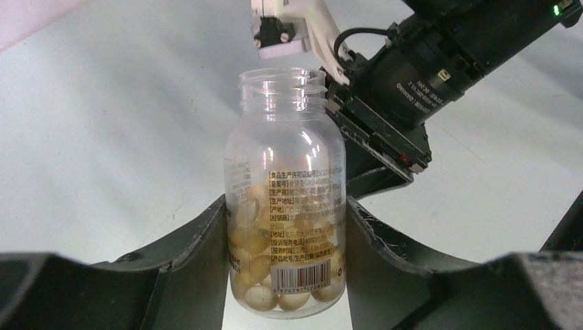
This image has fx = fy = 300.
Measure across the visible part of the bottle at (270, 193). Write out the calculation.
Real size ≈ 4.8 cm
Opposite edges: (225, 193), (345, 193)
Apparent size = 345 - 225 = 120 px
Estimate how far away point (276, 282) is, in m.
0.108
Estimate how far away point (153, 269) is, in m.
0.061
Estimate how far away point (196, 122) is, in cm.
38.3
